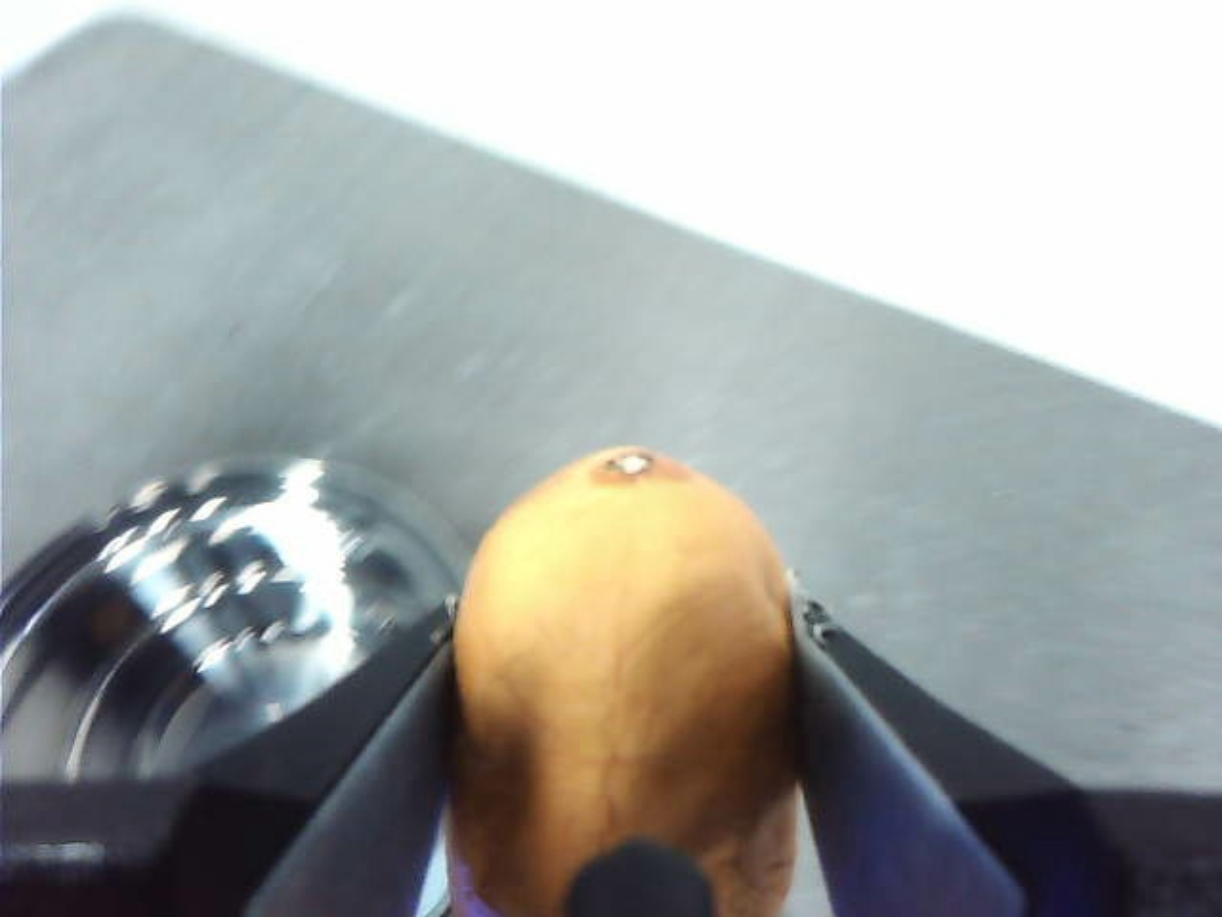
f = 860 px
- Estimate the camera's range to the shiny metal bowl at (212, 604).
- approx. 18.3 inches
